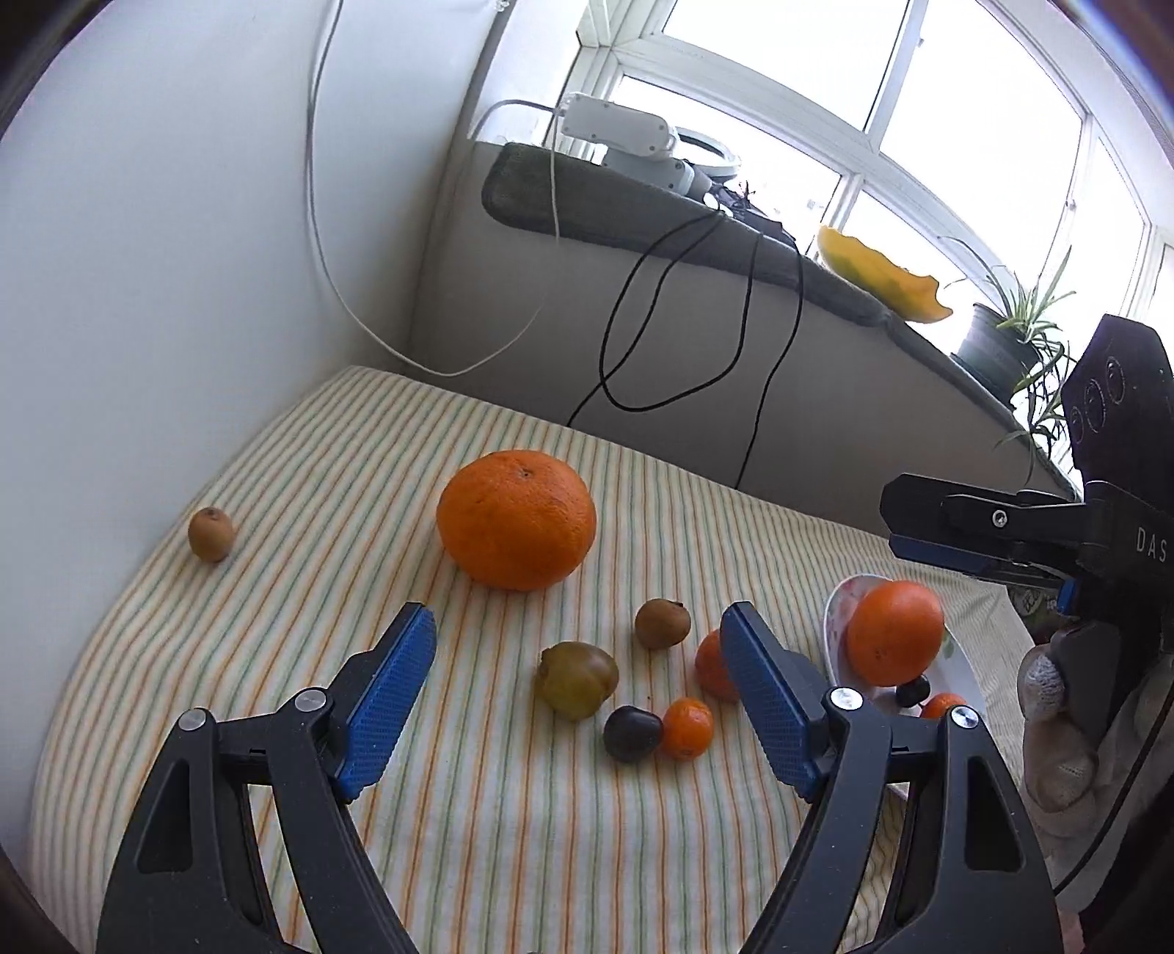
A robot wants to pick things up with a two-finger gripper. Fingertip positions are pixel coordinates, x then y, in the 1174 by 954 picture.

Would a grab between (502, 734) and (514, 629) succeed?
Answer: No

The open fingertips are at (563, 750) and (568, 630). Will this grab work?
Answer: Yes

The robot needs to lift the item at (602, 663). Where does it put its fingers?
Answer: [[571, 744], [582, 638]]

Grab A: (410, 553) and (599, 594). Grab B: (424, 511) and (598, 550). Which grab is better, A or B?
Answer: B

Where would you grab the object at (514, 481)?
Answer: [[421, 520], [597, 537]]

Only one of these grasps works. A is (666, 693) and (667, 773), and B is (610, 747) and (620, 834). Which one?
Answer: A

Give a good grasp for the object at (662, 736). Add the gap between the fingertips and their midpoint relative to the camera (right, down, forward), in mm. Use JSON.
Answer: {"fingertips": [[641, 672], [679, 804]], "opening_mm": 66, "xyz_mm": [36, 109, 171]}

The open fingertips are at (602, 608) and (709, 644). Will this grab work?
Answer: No

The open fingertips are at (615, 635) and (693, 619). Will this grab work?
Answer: Yes

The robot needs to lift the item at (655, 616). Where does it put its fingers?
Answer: [[611, 653], [701, 614]]

